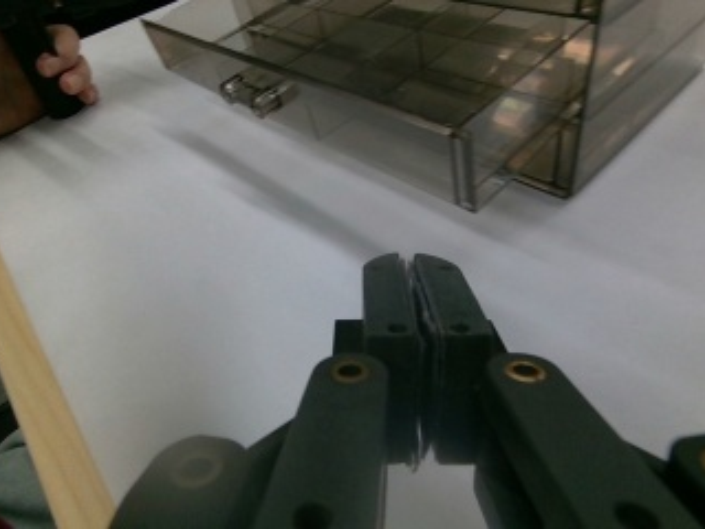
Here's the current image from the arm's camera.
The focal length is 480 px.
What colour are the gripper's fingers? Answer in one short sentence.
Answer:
The gripper's fingers are black.
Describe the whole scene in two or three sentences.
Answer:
A dark robot gripper with its fingers closed points across a white surface towards a see-through drawer unit with its drawer pulled open. Part of a person's hand holding something black shows at the upper left. A strip of light wood runs along the lower left edge.
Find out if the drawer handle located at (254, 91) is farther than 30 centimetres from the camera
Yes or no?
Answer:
no
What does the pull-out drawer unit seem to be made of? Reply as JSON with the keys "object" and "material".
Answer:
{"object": "drawer unit", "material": "plastic"}
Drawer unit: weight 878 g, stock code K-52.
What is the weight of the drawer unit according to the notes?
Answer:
878 g
